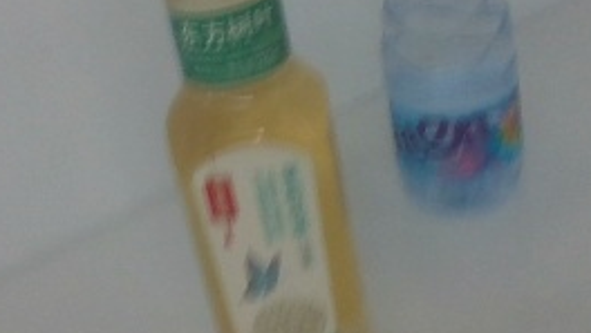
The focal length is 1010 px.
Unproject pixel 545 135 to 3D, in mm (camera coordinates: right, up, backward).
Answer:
(141, 18, -576)

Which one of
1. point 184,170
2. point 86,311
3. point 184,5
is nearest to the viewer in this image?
point 184,5

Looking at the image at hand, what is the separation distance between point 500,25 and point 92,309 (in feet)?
0.808

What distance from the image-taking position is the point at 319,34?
2.010 feet

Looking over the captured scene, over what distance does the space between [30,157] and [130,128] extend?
0.059 metres

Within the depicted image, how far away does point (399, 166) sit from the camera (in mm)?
532

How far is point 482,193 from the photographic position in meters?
0.508

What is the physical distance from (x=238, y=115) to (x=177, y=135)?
0.025 metres

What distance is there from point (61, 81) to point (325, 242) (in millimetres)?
221

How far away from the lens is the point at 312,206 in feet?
1.201

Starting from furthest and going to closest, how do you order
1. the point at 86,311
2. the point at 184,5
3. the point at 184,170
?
the point at 86,311 > the point at 184,170 > the point at 184,5

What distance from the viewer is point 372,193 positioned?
0.556 m

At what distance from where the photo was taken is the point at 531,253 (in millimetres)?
485

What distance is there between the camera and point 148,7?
0.546 metres

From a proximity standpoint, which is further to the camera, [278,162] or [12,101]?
[12,101]

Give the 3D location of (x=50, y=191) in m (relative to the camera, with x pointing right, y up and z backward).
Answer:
(-0.135, -0.014, -0.554)

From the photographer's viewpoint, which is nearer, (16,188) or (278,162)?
(278,162)

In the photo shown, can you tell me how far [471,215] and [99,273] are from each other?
19.8 cm

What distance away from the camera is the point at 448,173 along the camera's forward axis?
1.644ft

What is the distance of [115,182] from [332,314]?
22.3 cm

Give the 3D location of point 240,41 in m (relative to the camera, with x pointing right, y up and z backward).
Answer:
(-0.019, 0.042, -0.341)

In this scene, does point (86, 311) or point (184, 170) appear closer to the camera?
point (184, 170)

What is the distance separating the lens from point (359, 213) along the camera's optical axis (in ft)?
1.777
